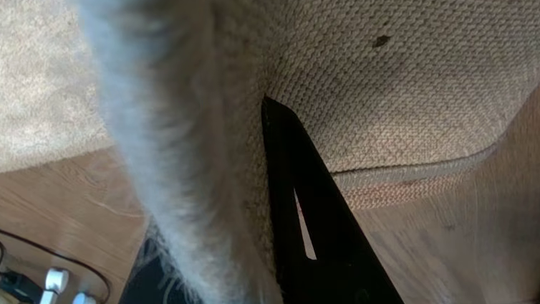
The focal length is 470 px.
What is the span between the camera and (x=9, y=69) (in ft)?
1.21

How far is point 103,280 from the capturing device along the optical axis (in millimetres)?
840

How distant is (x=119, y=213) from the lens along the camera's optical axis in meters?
0.60

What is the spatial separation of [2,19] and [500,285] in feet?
2.12

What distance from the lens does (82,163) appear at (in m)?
0.50

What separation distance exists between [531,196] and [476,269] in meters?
0.18

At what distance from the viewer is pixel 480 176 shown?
44.1 cm

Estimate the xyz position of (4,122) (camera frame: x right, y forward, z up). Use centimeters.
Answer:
(-26.7, 43.5, 3.0)

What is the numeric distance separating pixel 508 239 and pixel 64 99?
1.566 feet

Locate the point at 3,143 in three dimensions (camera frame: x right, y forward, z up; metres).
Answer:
(-0.286, 0.465, 0.009)

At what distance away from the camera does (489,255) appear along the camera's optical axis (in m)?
0.57

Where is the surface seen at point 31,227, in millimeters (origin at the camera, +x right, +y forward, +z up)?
(-368, 678, -118)

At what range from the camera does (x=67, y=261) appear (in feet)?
2.53

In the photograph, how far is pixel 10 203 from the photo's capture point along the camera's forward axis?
2.011 feet

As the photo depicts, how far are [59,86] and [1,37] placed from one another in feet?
0.21

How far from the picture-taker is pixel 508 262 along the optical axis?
22.95 inches
